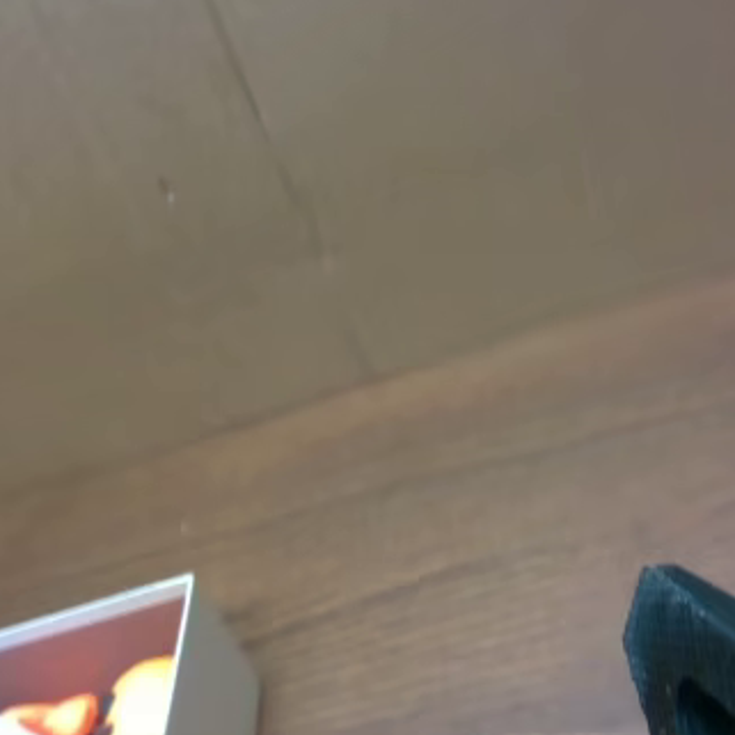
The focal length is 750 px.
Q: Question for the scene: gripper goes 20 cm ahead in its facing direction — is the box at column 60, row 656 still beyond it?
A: Yes.
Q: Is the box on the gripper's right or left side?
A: Left.
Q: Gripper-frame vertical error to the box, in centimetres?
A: Down: 29.2 cm.
